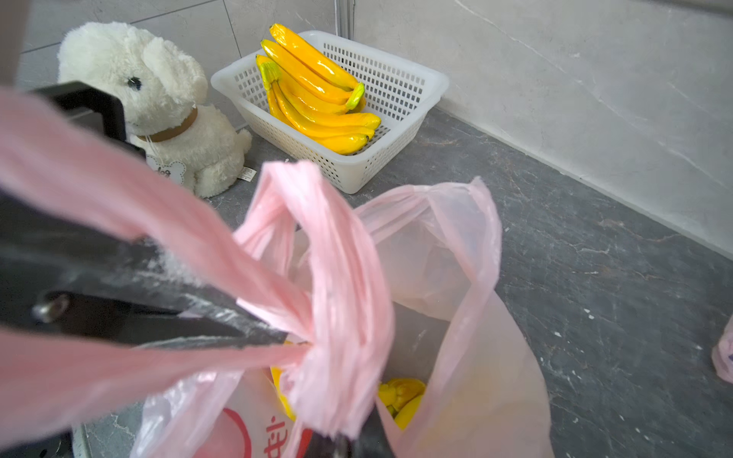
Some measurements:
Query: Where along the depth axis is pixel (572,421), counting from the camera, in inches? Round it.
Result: 10
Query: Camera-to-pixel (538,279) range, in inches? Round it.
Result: 13
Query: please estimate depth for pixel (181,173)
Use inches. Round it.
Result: 14
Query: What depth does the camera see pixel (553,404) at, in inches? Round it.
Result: 10
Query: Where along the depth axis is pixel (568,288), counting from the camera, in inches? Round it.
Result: 13
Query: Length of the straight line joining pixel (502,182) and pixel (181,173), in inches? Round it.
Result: 20
